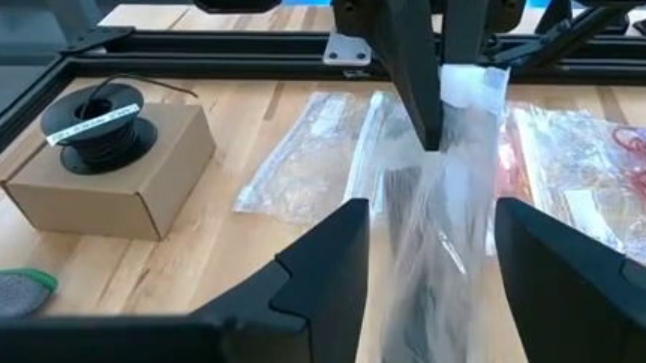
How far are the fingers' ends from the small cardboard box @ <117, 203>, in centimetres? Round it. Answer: 31
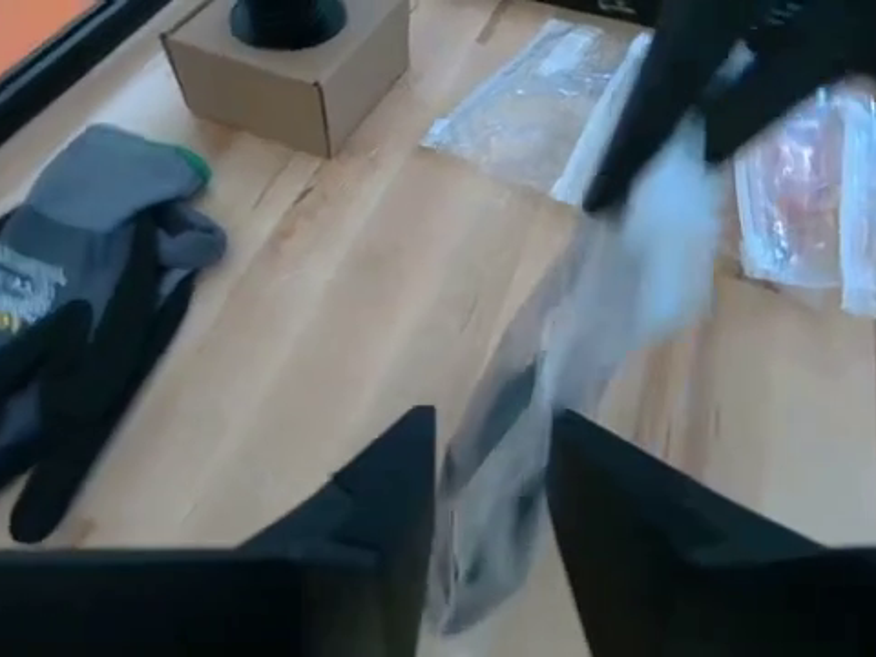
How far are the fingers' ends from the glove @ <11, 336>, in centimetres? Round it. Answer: 26
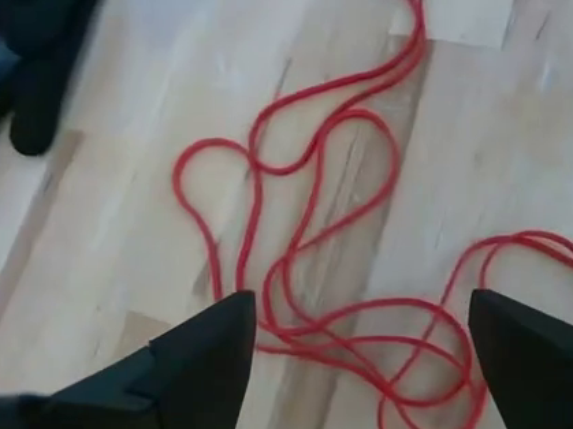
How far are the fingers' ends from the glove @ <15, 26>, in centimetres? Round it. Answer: 21
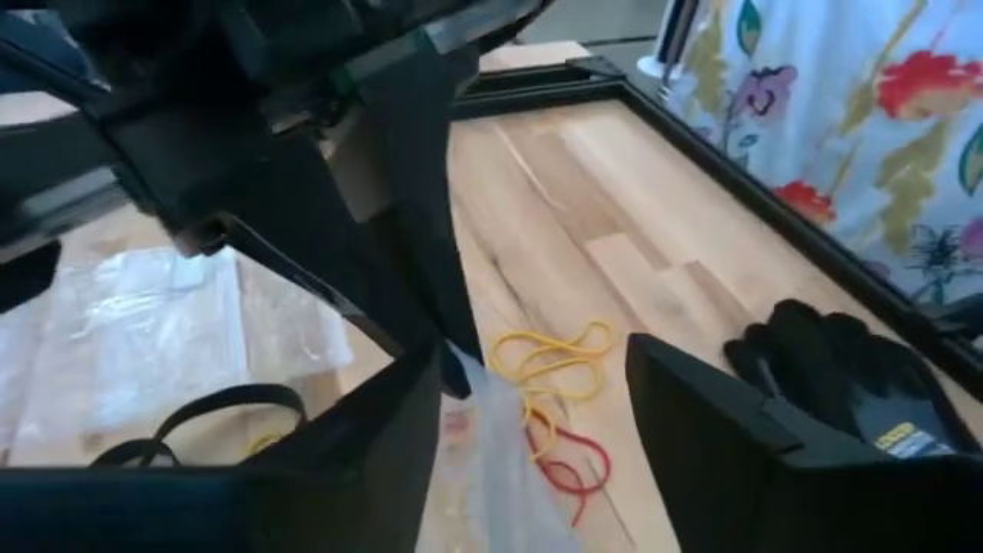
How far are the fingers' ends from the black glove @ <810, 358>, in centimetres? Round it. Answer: 30
